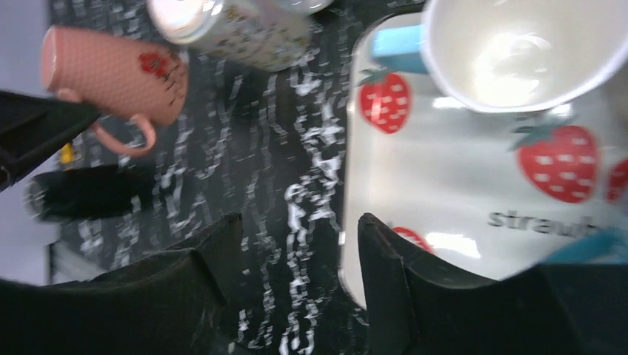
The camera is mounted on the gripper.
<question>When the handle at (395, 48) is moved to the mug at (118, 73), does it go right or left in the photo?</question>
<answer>left</answer>
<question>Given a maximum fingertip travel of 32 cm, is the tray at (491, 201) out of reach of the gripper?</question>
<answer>nope</answer>
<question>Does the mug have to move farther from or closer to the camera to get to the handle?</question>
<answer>closer</answer>
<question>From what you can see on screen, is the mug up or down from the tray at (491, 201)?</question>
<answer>up</answer>
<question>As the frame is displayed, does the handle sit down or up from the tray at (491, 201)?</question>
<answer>up</answer>
